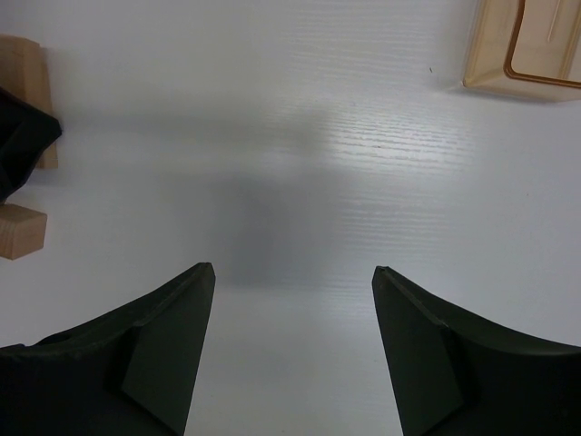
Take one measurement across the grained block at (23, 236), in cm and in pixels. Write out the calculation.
Physical size ≈ 3.7 cm
Endpoints: (23, 207), (23, 255)
Apparent size = 255 − 207 = 48 px
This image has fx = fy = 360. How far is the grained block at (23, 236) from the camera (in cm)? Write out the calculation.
Depth = focal length × physical size ÷ apparent size = 360 × 3.7 ÷ 48 = 27.8 cm
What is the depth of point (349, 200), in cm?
26.9
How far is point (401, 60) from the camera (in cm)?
24.6
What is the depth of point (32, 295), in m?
0.294
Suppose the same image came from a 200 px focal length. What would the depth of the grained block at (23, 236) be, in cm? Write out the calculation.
Depth = focal length × physical size ÷ apparent size = 200 × 3.7 ÷ 48 = 15.4 cm
